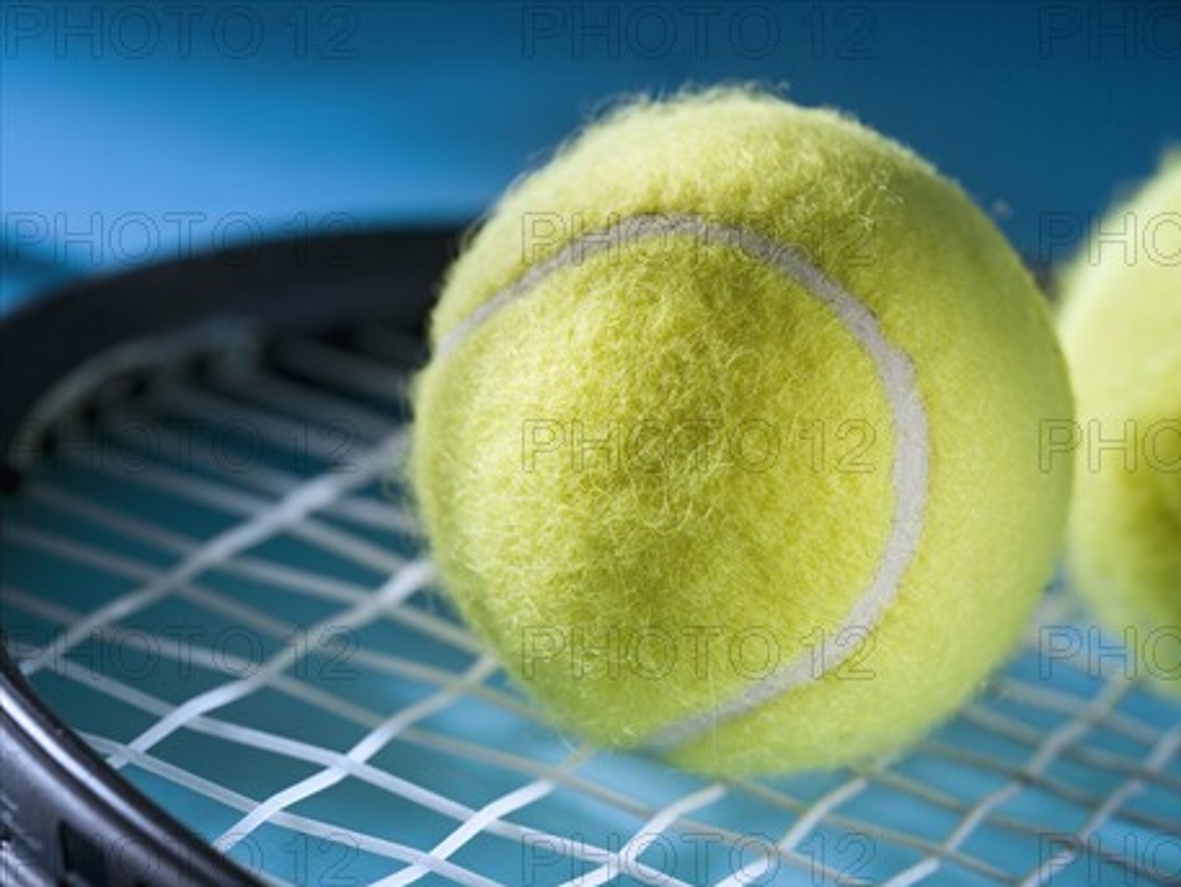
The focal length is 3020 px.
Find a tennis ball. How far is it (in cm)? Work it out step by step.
Location: (740, 438)
Opposite edges: (621, 112), (859, 758)
Span in pixels = sqrt((859 - 621)^2 + (758 - 112)^2) = 688 px
Physical span: about 6.7 cm
Distance from the camera = focal length * physical span / span in pixels = 3020 * 6.7 / 688 = 29.4 cm
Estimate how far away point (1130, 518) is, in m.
0.328
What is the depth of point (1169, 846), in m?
0.329
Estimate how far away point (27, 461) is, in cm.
37.8
